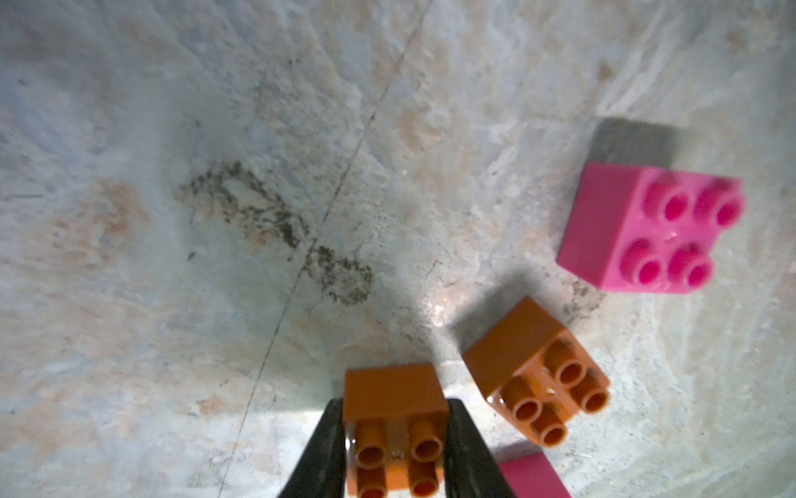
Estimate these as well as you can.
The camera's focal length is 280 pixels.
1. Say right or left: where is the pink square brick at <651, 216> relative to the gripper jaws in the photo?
right
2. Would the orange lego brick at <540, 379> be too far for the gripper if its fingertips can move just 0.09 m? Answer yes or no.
no
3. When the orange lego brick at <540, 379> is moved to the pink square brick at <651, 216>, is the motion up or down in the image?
up
